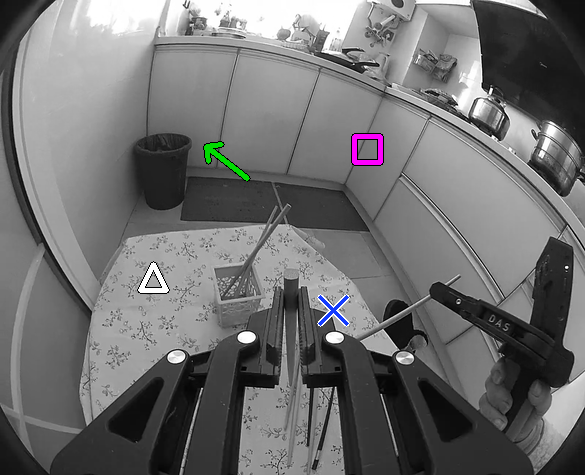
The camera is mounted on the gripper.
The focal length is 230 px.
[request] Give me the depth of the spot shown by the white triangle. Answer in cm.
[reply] ~40.5 cm
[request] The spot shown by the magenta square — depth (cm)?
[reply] ~117.2 cm
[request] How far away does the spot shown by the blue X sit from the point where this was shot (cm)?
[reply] ~48.1 cm
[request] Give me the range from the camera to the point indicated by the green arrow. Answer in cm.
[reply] ~101.7 cm
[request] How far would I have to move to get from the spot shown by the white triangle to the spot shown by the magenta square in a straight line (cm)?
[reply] ~120.8 cm
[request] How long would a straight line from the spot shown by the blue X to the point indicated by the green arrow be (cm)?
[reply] ~98.1 cm
